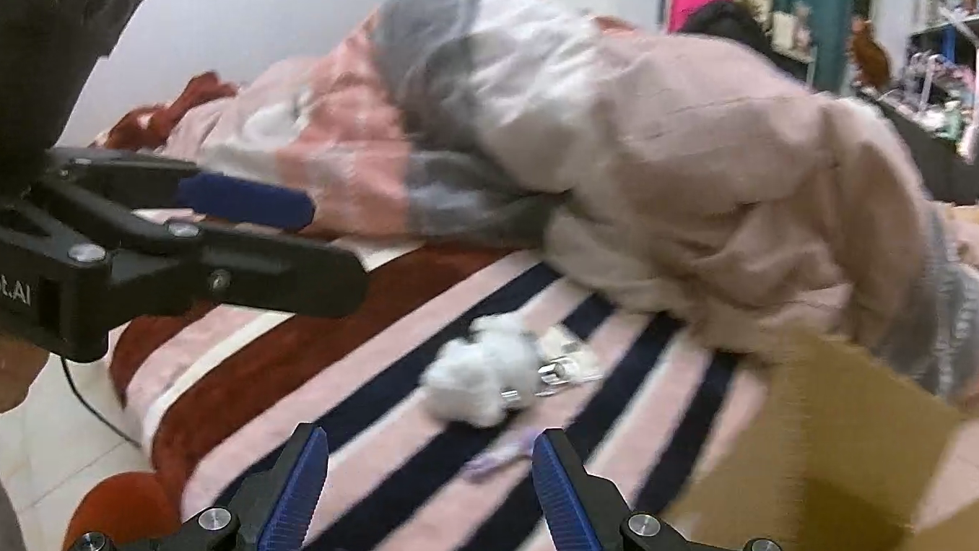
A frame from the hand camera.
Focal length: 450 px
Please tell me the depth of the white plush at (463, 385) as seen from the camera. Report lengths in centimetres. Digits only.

29.6

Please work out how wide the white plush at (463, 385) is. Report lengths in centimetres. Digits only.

6.4

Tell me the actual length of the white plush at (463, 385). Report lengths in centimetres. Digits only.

9.1

